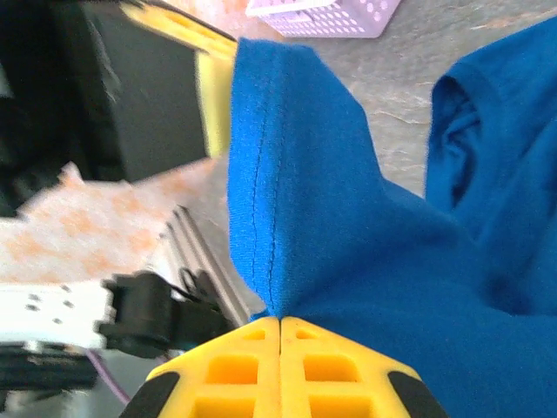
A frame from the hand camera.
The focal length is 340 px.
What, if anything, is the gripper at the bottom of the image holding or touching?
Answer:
The gripper is touching a piece of blue fabric, which appears to be pinched between its fingertips.
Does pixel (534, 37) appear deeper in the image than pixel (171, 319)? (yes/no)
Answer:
no
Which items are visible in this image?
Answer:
The image shows blue fabric, yellow gripper fingers, a lilac basket with holes, and black and metallic equipment.
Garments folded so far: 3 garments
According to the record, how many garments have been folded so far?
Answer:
3 garments
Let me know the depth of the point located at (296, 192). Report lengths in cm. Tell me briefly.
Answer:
The point located at (296, 192) is at a depth of 10.2cm.
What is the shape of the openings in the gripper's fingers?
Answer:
The openings are roughly rectangular with rounded corners.
